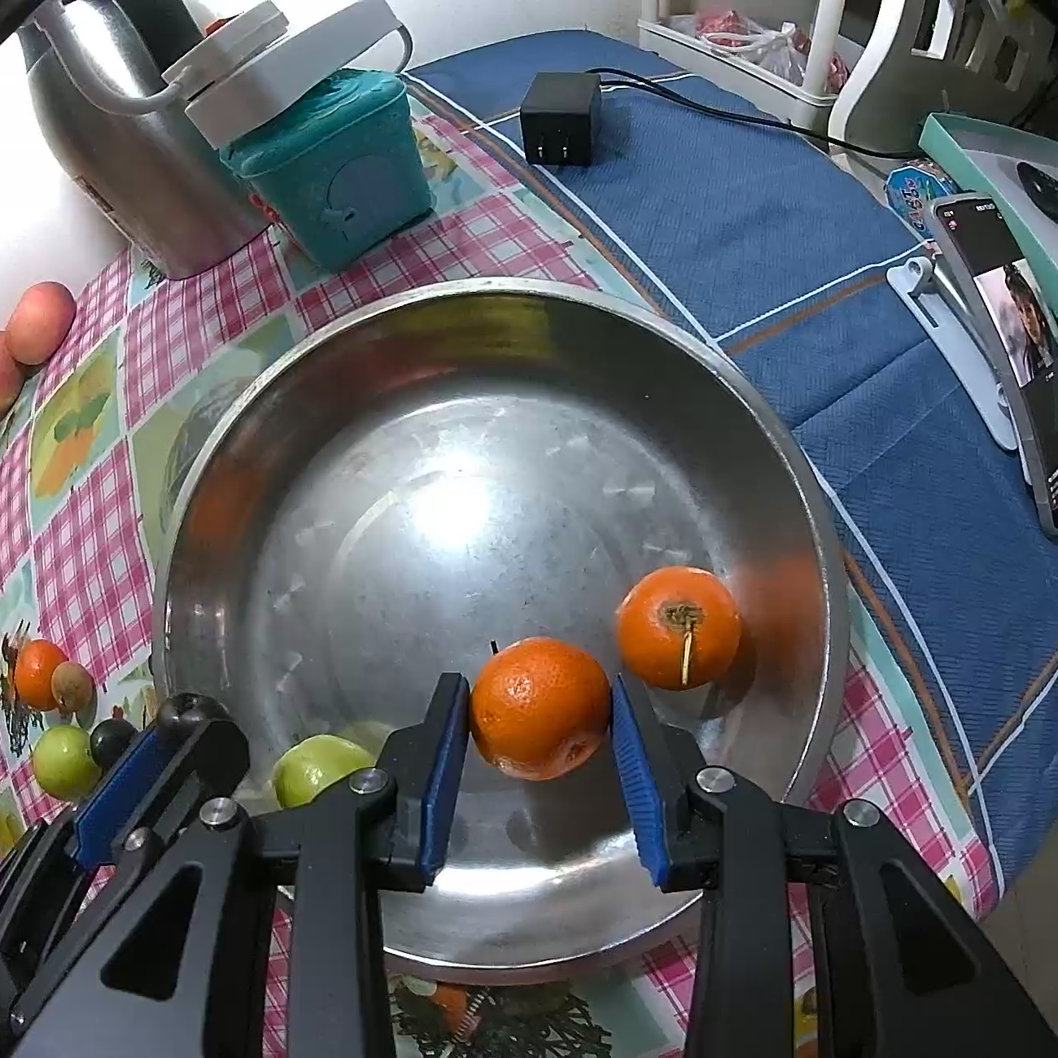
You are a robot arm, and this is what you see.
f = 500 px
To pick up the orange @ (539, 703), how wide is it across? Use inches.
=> about 1.3 in
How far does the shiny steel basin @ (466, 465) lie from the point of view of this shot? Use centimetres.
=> about 17.9 cm
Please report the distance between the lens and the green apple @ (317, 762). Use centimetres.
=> about 13.4 cm
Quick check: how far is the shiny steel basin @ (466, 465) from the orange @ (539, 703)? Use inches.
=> about 4.0 in
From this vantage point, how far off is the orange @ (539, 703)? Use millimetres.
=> about 107 mm
